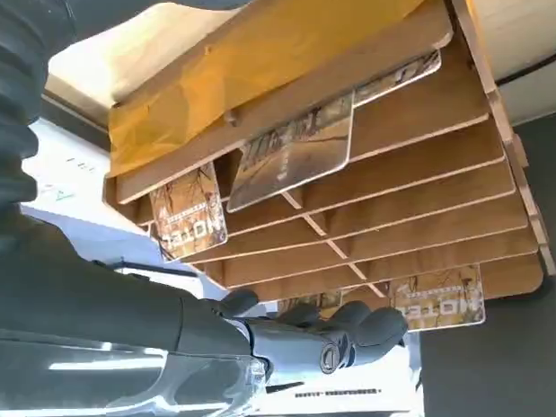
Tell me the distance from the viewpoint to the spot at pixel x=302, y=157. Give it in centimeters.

The spot at pixel x=302, y=157 is at a depth of 14.0 cm.

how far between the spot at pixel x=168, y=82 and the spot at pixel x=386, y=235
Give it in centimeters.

The distance from the spot at pixel x=168, y=82 to the spot at pixel x=386, y=235 is 15.2 cm.

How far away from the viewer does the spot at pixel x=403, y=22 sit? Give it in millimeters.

Along the camera's viewing axis, the spot at pixel x=403, y=22 is 136 mm out.

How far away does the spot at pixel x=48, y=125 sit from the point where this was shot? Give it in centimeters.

From where the picture was taken, the spot at pixel x=48, y=125 is about 23.3 cm away.

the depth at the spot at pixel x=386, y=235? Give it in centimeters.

The distance between the lens and the spot at pixel x=386, y=235 is 22.4 cm.

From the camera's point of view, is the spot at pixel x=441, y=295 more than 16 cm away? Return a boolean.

true

